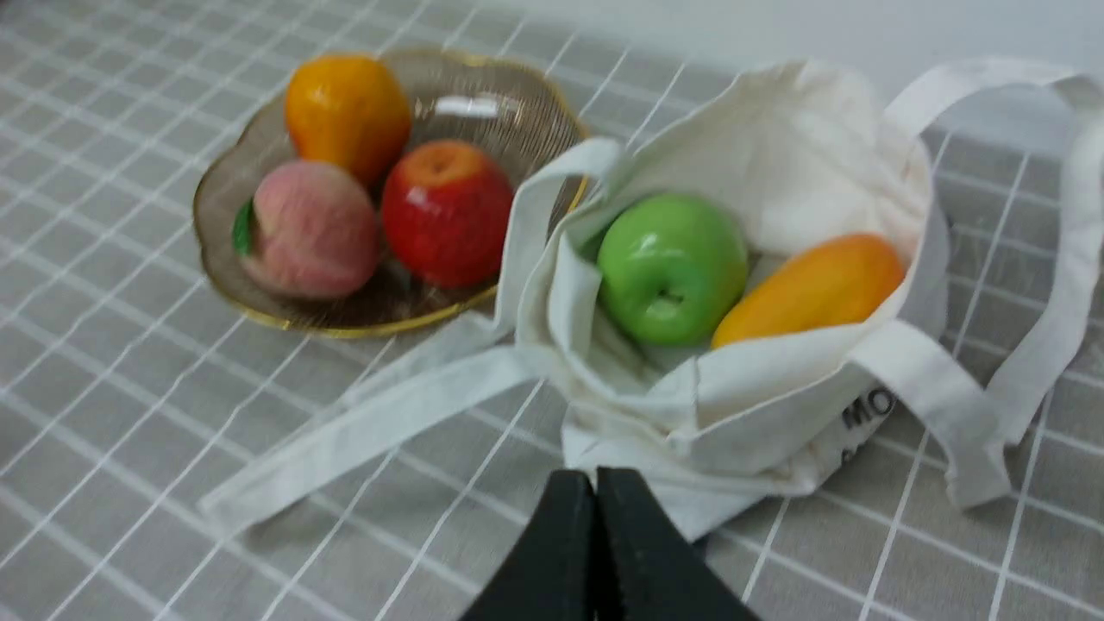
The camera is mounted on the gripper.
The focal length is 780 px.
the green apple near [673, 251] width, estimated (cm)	7.5
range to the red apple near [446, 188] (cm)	43.5
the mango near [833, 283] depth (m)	0.371
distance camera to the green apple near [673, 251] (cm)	39.3
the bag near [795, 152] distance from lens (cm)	45.3
